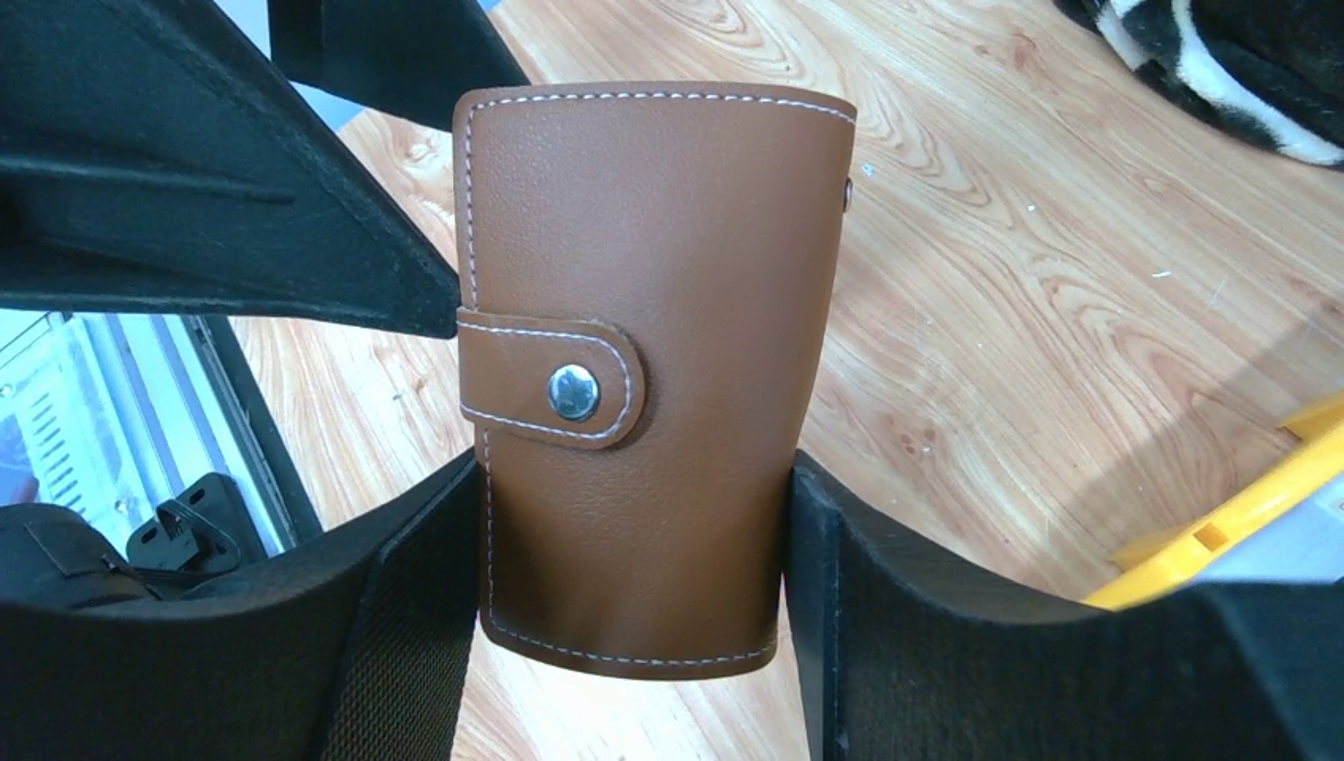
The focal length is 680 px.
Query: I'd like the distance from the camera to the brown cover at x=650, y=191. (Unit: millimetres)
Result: Approx. 109 millimetres.
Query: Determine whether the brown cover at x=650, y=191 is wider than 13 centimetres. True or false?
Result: False.
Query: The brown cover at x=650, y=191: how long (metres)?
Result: Approx. 0.101 metres.
